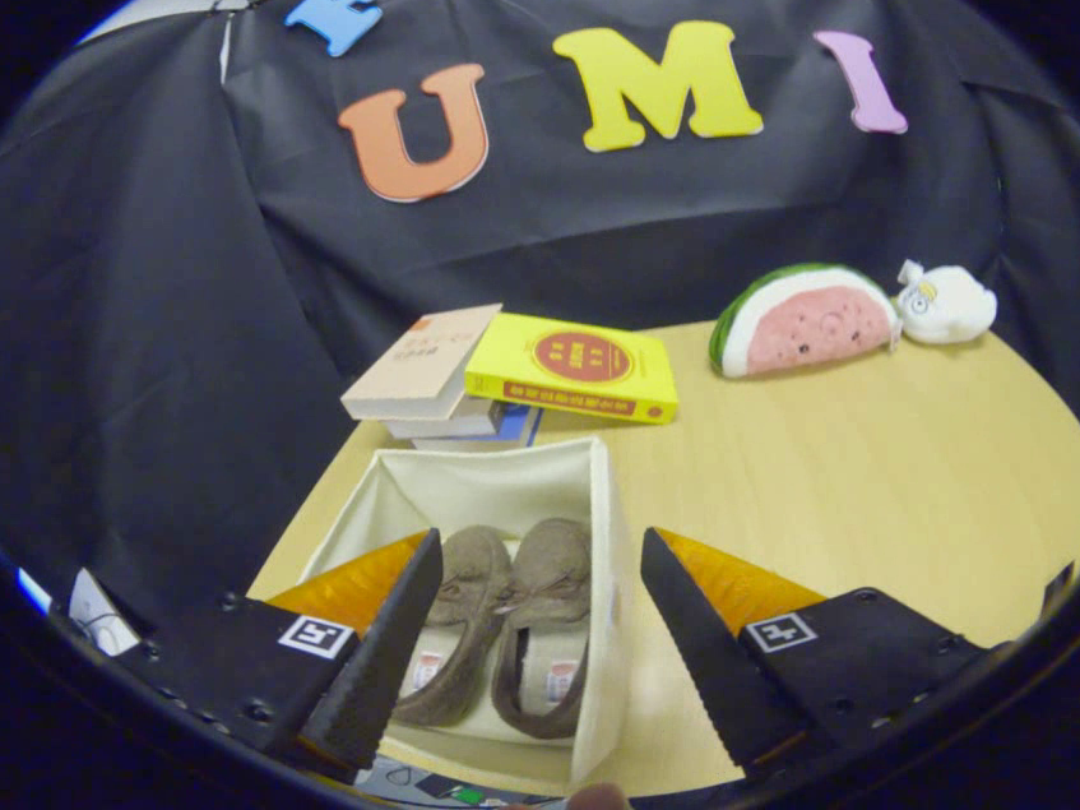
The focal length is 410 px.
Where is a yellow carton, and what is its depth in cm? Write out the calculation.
Pixel: (555, 365)
Opposite edges: (473, 352), (674, 382)
Apparent size = sqrt((674 - 473)**2 + (382 - 352)**2) = 203 px
Physical size ~ 25.7 cm
Distance = focal length * physical size / apparent size = 410 * 25.7 / 203 = 51.9 cm
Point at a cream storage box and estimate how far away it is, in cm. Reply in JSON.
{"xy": [423, 489], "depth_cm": 30.5}
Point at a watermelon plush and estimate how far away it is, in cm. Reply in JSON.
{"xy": [810, 316], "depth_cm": 47.5}
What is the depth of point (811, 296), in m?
0.476
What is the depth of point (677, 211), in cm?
71.2
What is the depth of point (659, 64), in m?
0.557
